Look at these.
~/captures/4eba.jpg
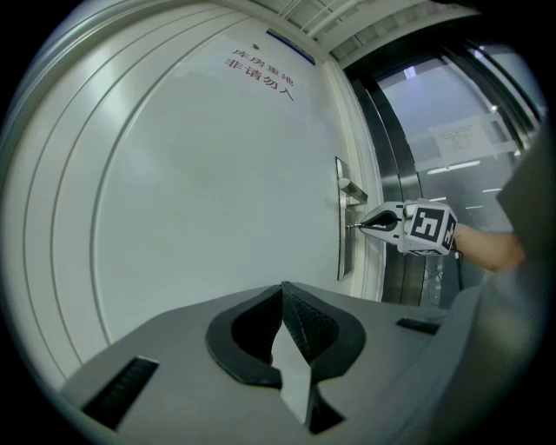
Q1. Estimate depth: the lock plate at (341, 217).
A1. 31.6cm.

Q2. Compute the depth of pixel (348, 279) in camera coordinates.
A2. 32.6cm.

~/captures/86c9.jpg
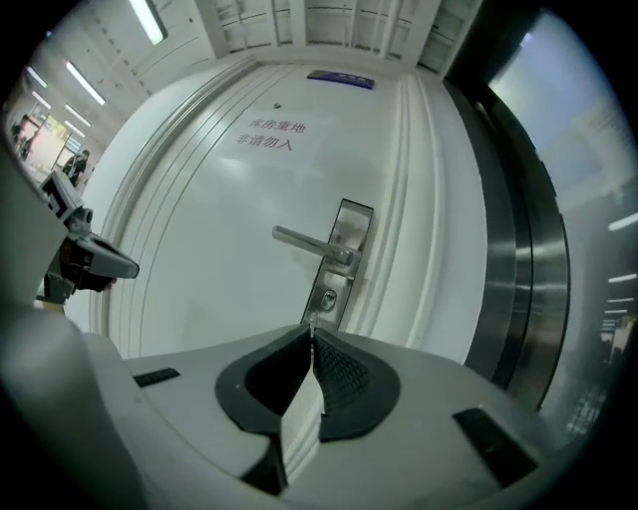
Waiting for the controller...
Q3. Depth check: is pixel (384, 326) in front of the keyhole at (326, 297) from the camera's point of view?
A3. Yep.

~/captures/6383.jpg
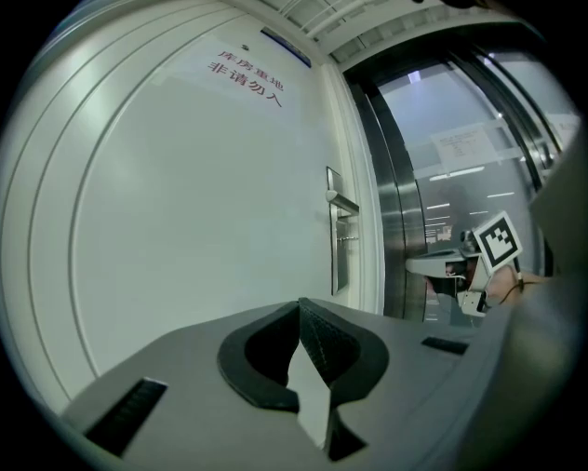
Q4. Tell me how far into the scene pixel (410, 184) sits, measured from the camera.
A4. 59.0cm.

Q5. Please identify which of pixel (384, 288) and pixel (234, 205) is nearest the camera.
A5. Pixel (234, 205).

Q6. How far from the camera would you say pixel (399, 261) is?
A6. 56.9cm.

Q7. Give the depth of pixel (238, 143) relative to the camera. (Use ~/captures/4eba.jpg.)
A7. 17.3cm.

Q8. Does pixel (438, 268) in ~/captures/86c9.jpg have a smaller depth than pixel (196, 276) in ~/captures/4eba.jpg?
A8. Nope.

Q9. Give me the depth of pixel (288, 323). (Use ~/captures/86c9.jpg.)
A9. 27.1cm.

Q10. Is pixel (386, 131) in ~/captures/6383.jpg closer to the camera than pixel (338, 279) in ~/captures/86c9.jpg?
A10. Nope.

